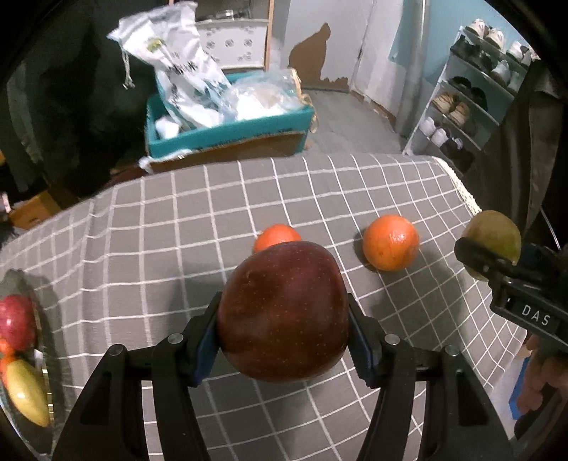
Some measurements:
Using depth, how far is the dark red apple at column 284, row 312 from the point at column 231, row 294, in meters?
I get 0.025 m.
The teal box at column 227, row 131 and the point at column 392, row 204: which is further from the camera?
The teal box at column 227, row 131 is more distant.
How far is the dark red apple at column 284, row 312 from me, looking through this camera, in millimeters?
It's 73 mm away.
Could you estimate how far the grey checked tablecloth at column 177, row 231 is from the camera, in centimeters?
I'd say 21.1 cm.
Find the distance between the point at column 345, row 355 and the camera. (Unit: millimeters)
Around 178 mm.
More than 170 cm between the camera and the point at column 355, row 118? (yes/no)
no
